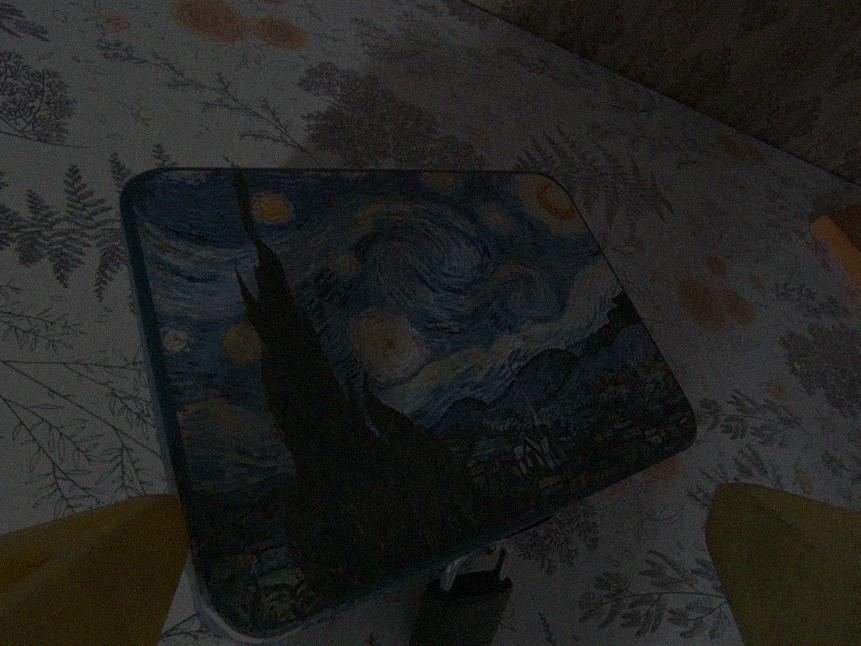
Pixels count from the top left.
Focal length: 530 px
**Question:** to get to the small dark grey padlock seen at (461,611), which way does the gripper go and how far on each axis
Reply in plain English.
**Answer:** The move is 0.7 cm right, 8.8 cm down and 4.4 cm forward.

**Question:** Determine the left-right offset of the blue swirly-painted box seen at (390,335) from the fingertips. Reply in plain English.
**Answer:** Something like 1.5 cm left.

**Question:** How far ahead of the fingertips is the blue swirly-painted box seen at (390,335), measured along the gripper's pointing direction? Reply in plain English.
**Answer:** The blue swirly-painted box seen at (390,335) is 6.9 cm ahead.

